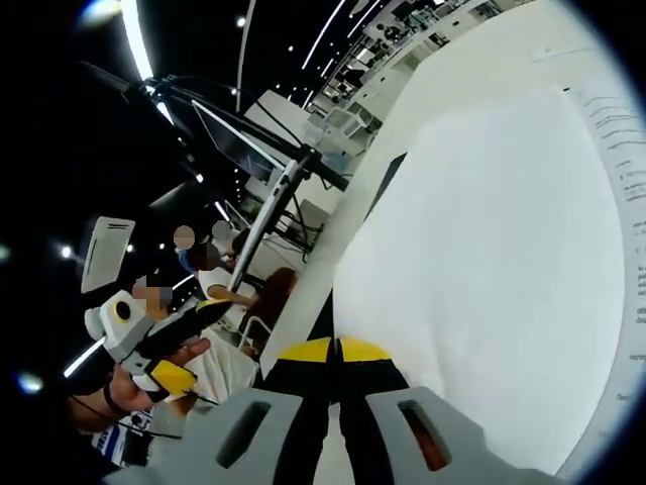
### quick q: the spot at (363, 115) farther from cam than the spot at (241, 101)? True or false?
False.

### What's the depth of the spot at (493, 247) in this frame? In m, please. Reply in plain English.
0.11 m, roughly.

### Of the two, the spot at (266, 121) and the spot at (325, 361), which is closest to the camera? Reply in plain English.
The spot at (325, 361) is closer.

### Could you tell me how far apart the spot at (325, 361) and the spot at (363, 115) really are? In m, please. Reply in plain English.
That's roughly 3.13 m.

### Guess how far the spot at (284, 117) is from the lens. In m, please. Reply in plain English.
Roughly 3.75 m.

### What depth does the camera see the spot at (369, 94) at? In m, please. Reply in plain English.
Close to 2.04 m.

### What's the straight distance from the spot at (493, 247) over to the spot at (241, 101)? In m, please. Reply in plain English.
Estimated: 4.86 m.

